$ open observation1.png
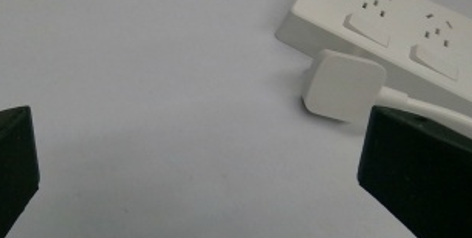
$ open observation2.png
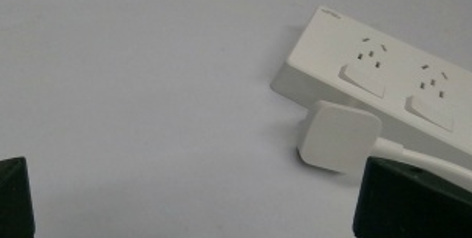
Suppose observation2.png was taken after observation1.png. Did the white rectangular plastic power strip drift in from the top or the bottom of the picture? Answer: the top
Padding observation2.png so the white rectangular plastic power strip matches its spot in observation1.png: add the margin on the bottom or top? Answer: bottom
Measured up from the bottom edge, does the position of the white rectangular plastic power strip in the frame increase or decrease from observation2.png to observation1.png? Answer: increase
